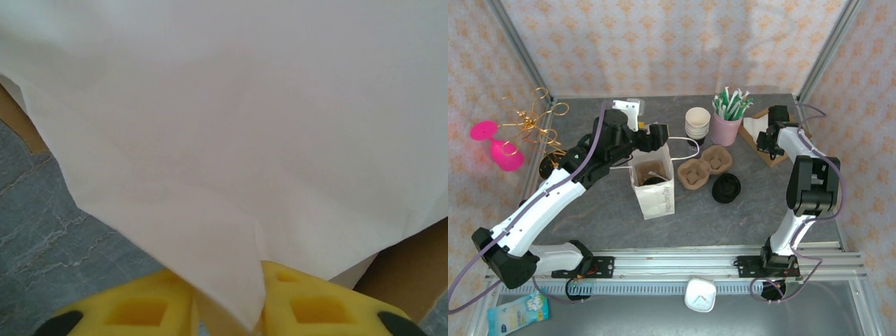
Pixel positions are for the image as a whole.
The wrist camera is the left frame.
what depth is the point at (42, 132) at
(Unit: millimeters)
Approximately 95 mm
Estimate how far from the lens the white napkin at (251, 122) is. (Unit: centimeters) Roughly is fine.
Approximately 11 cm
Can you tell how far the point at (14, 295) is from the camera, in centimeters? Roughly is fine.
Approximately 16 cm
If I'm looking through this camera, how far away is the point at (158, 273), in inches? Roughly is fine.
Approximately 3 in
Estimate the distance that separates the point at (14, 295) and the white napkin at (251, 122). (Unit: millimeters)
Approximately 144 mm
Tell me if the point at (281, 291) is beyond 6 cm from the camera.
Yes
